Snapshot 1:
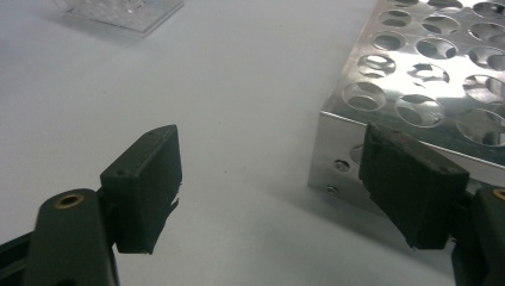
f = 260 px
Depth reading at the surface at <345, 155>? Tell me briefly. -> 13.1 centimeters or so.
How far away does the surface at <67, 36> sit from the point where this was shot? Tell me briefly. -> About 32.2 centimeters.
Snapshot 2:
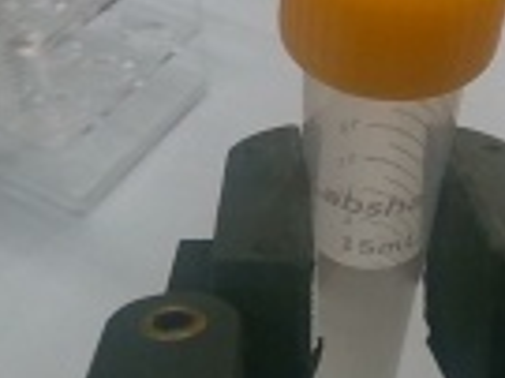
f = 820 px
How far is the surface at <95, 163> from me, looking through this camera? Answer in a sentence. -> The surface at <95, 163> sits about 29.9 centimeters away.
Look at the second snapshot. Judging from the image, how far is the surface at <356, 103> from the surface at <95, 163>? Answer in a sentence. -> That's roughly 24.0 centimeters.
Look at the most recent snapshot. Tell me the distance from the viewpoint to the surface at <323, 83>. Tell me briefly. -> 6.8 centimeters, roughly.
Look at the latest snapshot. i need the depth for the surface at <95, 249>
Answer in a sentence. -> It's 28.0 centimeters away.
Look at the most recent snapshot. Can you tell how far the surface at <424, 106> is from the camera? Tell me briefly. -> 6.9 centimeters.
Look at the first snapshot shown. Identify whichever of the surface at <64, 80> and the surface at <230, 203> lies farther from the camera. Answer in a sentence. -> The surface at <64, 80> is deeper.
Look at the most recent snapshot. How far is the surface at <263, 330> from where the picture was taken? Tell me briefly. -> Around 7.5 centimeters.
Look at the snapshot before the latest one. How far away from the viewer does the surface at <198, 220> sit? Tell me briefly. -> Somewhere near 16.8 centimeters.
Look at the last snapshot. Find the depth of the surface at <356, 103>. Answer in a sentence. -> I'd estimate 6.8 centimeters.
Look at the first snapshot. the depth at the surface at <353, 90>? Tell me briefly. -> Looks like 12.3 centimeters.
